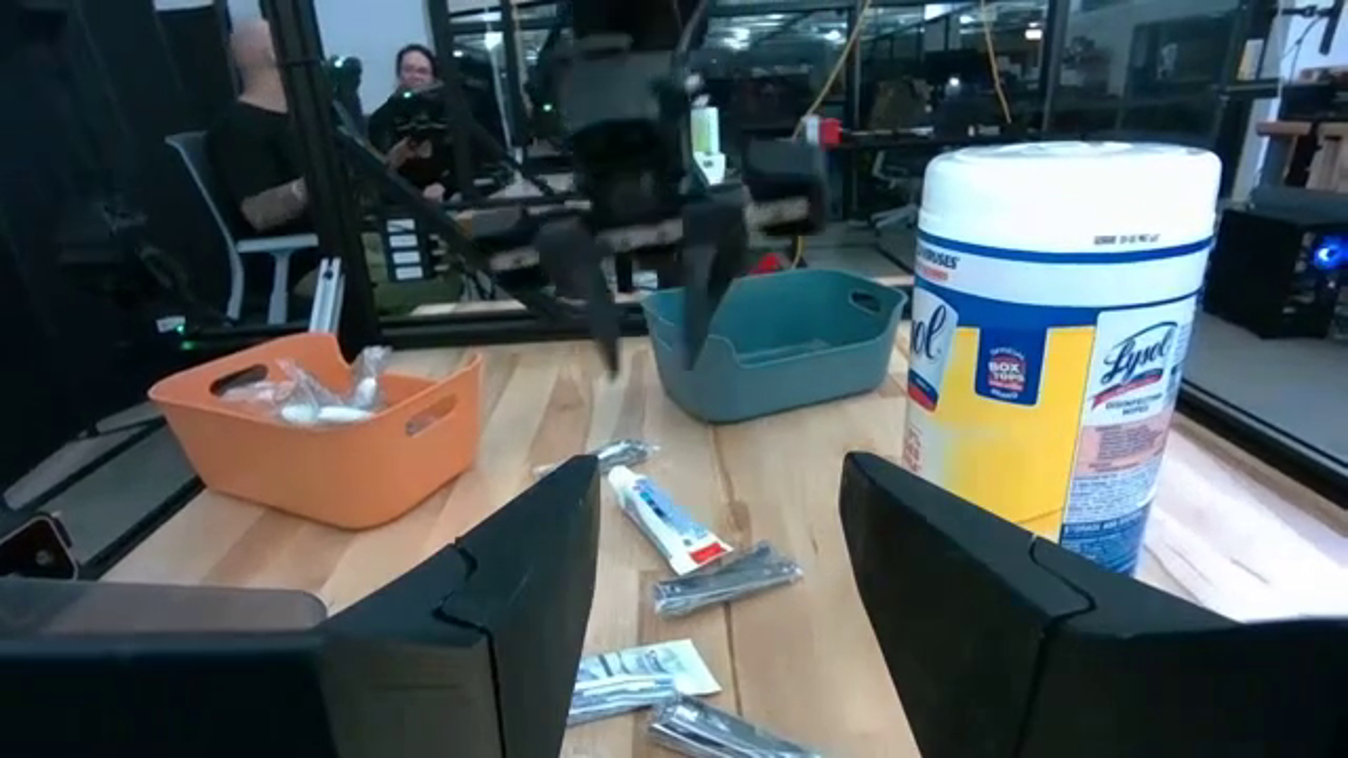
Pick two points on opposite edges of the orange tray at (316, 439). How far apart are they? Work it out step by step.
Real size ~ 20.9 cm
Edges: (153, 404), (476, 452)
Apparent size = sqrt((476 - 153)**2 + (452 - 404)**2) = 327 px
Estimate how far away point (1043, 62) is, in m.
3.77
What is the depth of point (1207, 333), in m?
2.99
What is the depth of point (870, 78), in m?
3.88
